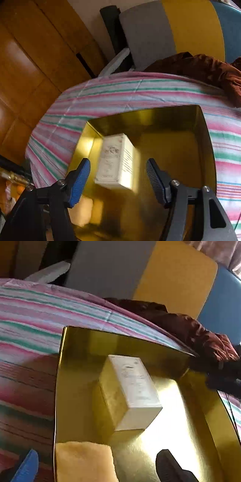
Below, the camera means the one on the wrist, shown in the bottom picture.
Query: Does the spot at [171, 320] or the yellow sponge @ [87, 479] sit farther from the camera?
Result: The spot at [171, 320].
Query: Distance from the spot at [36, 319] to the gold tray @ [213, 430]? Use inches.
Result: 16.2 inches.
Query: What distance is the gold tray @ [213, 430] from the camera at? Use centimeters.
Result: 29.3 centimeters.
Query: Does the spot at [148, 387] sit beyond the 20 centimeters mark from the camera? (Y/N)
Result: Y.
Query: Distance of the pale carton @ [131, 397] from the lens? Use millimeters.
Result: 214 millimeters.
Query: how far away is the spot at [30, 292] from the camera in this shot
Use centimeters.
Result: 46.4 centimeters.
